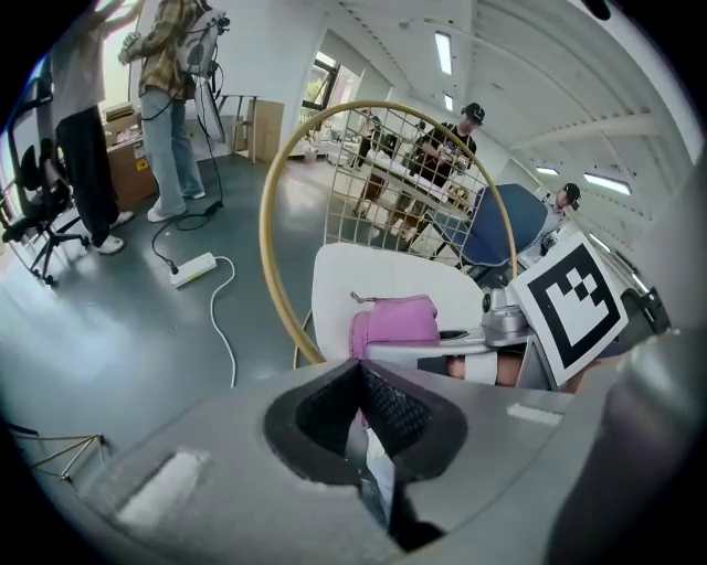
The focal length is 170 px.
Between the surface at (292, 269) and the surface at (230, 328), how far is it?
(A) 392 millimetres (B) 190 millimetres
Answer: A
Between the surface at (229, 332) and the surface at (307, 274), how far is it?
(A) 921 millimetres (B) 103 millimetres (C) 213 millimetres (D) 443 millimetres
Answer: D
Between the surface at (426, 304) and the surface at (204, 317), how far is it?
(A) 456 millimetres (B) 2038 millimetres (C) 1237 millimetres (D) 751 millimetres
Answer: D
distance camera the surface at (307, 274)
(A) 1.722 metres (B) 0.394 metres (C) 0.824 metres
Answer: C
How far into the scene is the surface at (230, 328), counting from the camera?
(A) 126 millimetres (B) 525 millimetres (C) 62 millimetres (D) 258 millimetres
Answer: B
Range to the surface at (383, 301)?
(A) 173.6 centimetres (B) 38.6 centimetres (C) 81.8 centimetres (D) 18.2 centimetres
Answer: D
